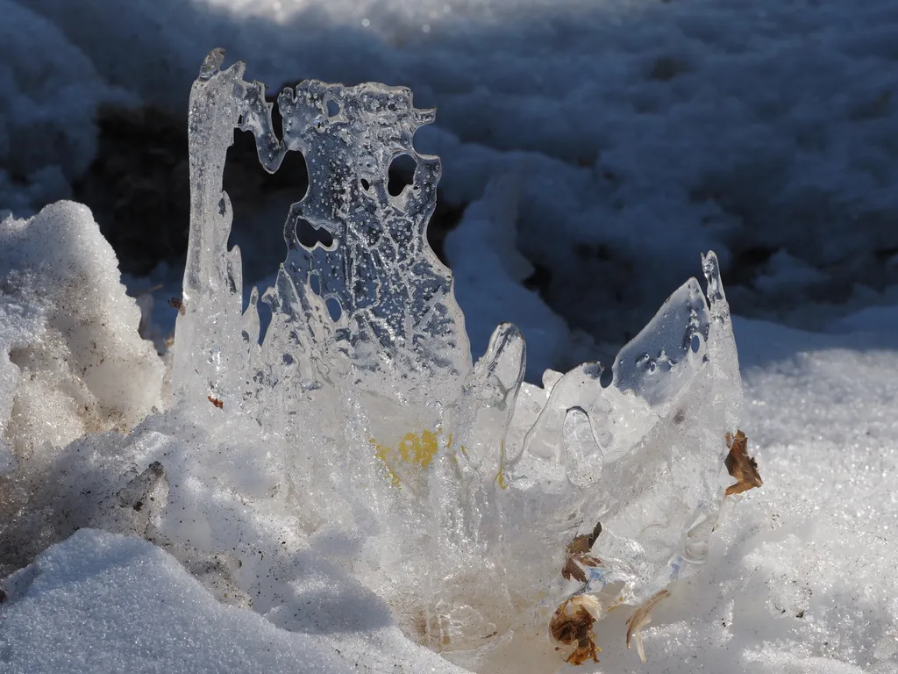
> Find the distance between the curled leaf at (576, 627) and the camera. I need it in cm. A rough figure will do.
32
> Camera-to-dry brown leaf at (741, 464) range (cm)? A rough figure will do.
34
> Is the spot at pixel (801, 516) farther from the camera than the spot at pixel (132, 484), or is it the other way around?
spot at pixel (801, 516)
> How far is the curled leaf at (576, 627) from the dry brown leaf at (741, 464) (cm)? A rough figure will do.
5
> Give the depth of the spot at pixel (247, 433) relative to the camera. I need it in cm. A rough figure will do.
35
